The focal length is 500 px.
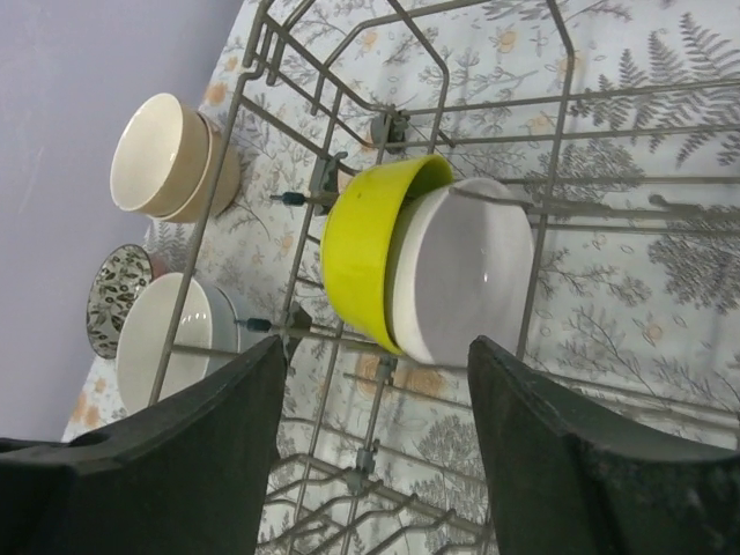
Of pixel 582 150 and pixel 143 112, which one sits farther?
pixel 143 112

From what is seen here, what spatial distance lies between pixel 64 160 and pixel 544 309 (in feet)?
1.78

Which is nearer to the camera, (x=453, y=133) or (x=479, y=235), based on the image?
(x=479, y=235)

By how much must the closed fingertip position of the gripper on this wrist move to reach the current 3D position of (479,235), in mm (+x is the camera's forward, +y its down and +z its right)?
(123, -43, 58)

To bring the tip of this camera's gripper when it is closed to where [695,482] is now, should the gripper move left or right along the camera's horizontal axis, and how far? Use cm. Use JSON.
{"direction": "right", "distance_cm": 2.8}

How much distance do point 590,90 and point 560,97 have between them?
0.135ft

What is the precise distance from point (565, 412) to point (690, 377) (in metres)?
0.23

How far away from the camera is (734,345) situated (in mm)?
261

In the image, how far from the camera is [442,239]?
0.24 meters

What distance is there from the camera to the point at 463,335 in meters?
0.27

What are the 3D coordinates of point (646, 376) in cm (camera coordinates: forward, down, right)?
(28.1, 5.6, 15.8)

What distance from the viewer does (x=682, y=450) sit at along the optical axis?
2.45 inches

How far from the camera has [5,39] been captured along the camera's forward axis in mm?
494

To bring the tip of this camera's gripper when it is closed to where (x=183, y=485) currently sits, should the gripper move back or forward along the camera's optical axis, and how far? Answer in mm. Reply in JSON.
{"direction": "back", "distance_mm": 77}

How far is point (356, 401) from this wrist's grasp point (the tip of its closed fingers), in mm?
250

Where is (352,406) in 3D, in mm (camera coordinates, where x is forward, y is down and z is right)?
(388, 100, -14)

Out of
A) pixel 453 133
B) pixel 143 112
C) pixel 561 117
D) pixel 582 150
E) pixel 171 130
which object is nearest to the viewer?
pixel 561 117

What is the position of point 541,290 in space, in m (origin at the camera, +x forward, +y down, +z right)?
(0.325, 0.009, 0.112)

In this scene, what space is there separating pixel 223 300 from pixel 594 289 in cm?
26.8

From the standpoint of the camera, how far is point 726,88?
289 millimetres

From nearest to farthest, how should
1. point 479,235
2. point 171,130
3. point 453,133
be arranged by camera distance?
point 479,235 → point 453,133 → point 171,130

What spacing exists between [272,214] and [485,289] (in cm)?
26.9

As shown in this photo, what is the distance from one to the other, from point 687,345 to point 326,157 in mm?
251

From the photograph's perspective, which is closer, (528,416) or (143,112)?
(528,416)

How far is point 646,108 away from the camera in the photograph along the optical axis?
0.31 m

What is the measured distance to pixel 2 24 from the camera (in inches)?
19.26

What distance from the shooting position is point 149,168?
47.6 centimetres
